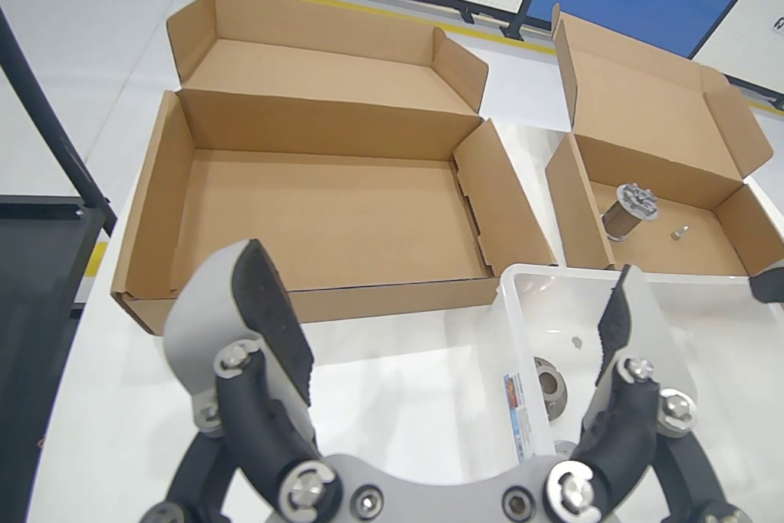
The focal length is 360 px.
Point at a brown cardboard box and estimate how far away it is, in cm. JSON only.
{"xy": [330, 134], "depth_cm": 39.3}
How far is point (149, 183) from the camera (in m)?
0.257
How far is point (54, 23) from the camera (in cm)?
121.9
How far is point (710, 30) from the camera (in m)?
2.104
